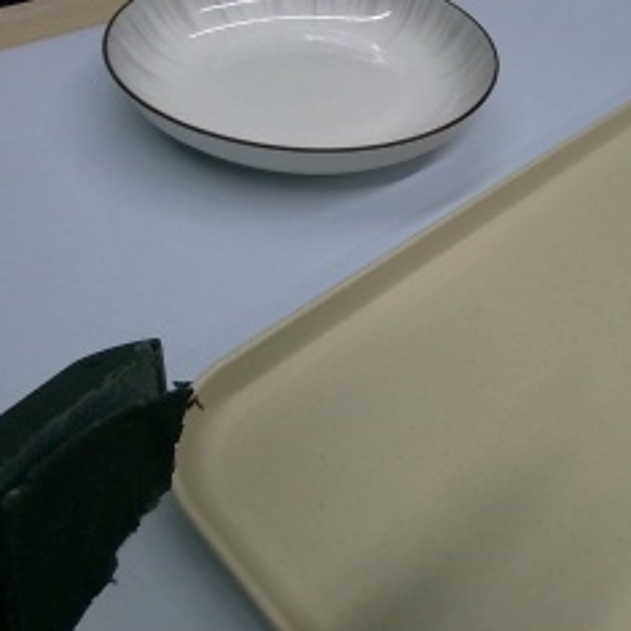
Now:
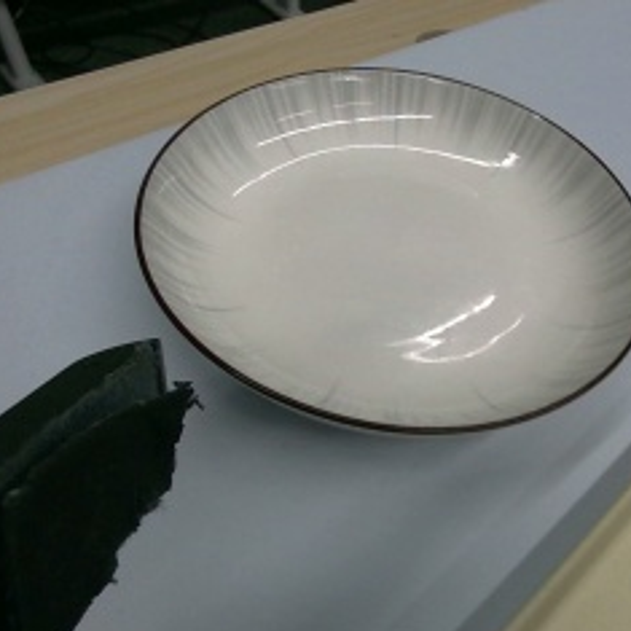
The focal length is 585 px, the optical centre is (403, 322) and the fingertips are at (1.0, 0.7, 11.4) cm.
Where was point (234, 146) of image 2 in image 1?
[180, 11]
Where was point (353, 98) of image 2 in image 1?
out of view
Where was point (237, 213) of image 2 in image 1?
[185, 62]
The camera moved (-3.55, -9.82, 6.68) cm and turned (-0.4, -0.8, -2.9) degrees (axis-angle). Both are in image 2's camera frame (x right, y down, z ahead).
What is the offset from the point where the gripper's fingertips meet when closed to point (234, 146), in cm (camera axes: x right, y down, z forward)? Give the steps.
Match in image 1: (180, 11)
Lens distortion: small
With the camera's turn undone = (180, 11) rotated by (0.4, 0.8, 2.9) degrees = (205, -3)
Shift in y = -3 - 146 = -149 px
Pixels from centre = -3 - 322 = -325 px
Depth = (focal length × move down - pixels from centre × move ahead) / shift = (585 × (-9.82) - (-325) × 6.68) / (-149) = (-5744.7 - (-2171)) / (-149) = -3573.7 / (-149) = 24.0 cm
Right of the camera = (x - centre x) × depth / focal length = (234 - 403) × 24.0 / 585 = -6.9 cm
Down from the camera = (y - centre y) × depth / focal length = (146 - 322) × 24.0 / 585 = -7.2 cm
Offset = (right, down, depth) - fingertips = (-6.9, -7.2, 24.0) - (1.0, 0.7, 11.4) = (-7.9, -7.9, 12.6) cm
Between the fingers? no
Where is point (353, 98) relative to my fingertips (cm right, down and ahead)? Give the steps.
Match in image 1: out of view, so can't triangulate
Depth by eye ≈ 25.8 cm
Right of the camera = (x - centre x) × depth / focal length = (353 - 403) × 25.8 / 585 = -2.2 cm
Down from the camera = (y - centre y) × depth / focal length = (98 - 322) × 25.8 / 585 = -9.9 cm
Offset = (right, down, depth) - fingertips = (-2.2, -9.9, 25.8) - (1.0, 0.7, 11.4) = (-3.2, -10.6, 14.4) cm
Between the fingers? no
